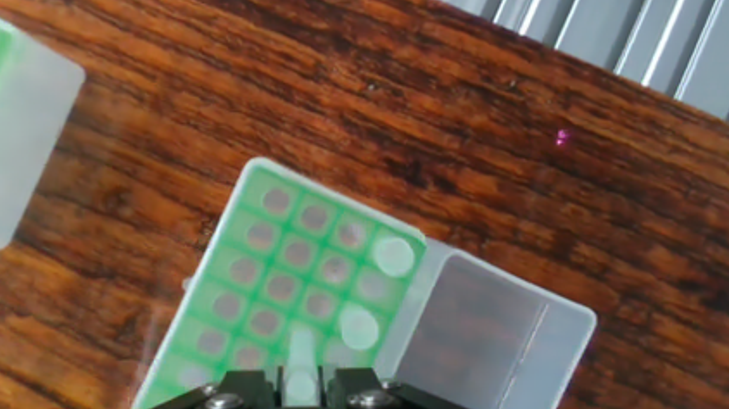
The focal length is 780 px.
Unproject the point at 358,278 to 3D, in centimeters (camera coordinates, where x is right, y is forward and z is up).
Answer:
(-0.3, 33.8, -3.2)

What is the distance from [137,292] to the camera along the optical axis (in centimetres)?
46.5

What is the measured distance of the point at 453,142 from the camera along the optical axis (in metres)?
0.475

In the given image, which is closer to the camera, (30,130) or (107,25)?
(30,130)

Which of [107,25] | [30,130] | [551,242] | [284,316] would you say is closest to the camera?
[284,316]

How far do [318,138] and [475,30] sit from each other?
11.5cm

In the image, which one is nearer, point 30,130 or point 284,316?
point 284,316

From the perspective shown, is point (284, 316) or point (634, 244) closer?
point (284, 316)

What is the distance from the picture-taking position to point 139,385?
46.8 centimetres

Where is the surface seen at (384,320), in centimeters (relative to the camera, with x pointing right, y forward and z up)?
(0.8, 33.8, -4.9)

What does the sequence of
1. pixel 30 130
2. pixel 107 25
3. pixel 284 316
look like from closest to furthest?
pixel 284 316 < pixel 30 130 < pixel 107 25

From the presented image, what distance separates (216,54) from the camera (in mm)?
460

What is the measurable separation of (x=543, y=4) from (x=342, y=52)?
0.126 metres

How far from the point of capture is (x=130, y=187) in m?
0.461

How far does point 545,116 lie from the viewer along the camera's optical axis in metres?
0.478

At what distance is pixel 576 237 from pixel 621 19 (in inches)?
5.33

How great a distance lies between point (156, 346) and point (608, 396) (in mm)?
275

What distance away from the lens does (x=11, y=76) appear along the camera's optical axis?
13.26 inches

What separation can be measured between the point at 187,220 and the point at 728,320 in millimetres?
333

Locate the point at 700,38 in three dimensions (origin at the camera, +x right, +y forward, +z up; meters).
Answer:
(0.204, 0.488, 0.101)

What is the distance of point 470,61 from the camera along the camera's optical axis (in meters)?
0.473

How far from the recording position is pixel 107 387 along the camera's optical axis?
1.533ft

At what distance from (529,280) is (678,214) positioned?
0.322ft
